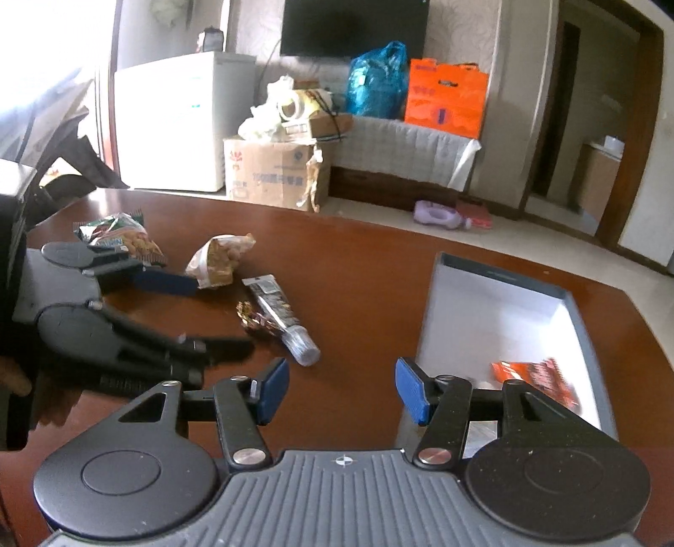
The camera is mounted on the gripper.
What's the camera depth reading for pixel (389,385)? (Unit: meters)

0.24m.

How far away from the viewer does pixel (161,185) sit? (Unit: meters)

1.70m.

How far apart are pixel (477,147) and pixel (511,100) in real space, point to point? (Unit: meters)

0.61m.

